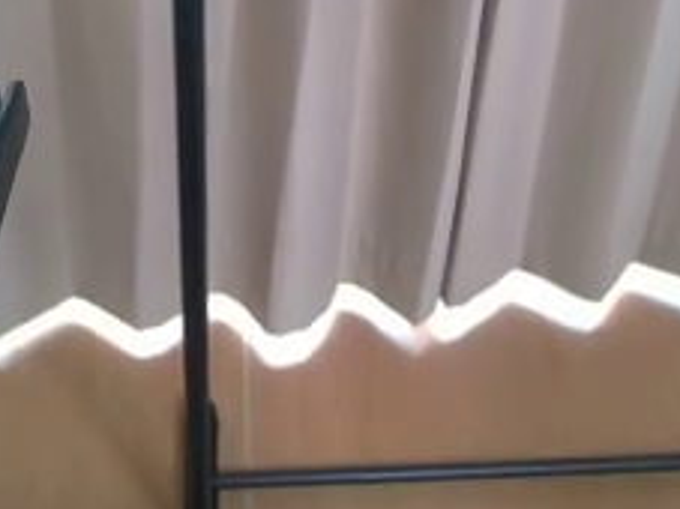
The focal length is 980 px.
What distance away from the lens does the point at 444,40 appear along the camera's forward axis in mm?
1098

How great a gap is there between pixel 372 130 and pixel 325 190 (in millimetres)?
98

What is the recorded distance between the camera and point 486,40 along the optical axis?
110.0 centimetres

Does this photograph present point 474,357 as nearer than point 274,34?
No

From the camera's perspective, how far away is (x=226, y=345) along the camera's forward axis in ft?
4.41

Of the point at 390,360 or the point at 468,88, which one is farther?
the point at 390,360

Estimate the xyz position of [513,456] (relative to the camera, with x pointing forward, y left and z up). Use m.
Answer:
(1.238, -0.208, -0.240)

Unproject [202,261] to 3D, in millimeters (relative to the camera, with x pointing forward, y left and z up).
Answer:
(830, 117, -4)

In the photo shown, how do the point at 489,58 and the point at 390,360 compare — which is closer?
the point at 489,58

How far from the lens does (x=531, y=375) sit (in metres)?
1.34

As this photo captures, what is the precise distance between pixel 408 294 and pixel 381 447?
215 millimetres

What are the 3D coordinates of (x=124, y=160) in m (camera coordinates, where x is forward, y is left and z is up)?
(1.186, 0.263, 0.117)

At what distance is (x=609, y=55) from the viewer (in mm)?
1165

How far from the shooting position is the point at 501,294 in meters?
1.42

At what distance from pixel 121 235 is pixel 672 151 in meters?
0.74

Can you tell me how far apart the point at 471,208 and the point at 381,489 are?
0.36m

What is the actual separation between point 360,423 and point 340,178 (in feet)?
1.01

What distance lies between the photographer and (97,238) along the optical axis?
1.28 m

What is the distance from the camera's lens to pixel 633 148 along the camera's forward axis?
1.24 metres

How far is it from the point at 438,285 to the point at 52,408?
20.69 inches

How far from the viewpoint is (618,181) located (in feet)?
4.16
